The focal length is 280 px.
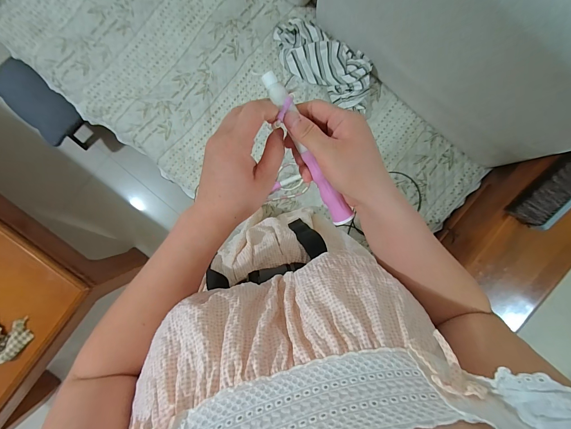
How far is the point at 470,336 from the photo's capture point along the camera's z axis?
10.15 inches

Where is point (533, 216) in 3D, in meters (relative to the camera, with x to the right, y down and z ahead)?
(0.595, 0.004, 0.676)

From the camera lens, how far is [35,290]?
32.34 inches

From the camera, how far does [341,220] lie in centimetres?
29.5

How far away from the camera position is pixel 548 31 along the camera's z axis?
516mm

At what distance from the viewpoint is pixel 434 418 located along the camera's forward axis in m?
0.166

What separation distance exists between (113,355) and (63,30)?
1105 mm

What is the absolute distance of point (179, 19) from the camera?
3.021 ft

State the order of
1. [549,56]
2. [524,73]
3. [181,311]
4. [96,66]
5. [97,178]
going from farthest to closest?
[97,178] → [96,66] → [524,73] → [549,56] → [181,311]

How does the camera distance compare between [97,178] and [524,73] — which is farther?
[97,178]

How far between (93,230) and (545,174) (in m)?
1.734

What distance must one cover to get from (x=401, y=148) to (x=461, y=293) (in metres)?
0.746

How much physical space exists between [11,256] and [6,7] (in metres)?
0.777

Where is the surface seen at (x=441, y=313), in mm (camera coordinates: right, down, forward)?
(159, 100, 288)

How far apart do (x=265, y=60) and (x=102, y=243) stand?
45.48 inches

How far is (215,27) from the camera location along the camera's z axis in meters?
0.927

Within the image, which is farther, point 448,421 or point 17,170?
point 17,170

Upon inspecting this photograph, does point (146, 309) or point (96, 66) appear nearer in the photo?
point (146, 309)

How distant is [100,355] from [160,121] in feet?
2.655

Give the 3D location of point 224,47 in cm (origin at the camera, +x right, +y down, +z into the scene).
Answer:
(-19.5, -53.6, 90.6)

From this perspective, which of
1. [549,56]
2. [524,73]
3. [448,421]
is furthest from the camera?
[524,73]

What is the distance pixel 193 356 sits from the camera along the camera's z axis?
218mm

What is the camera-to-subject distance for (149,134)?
2.964 feet
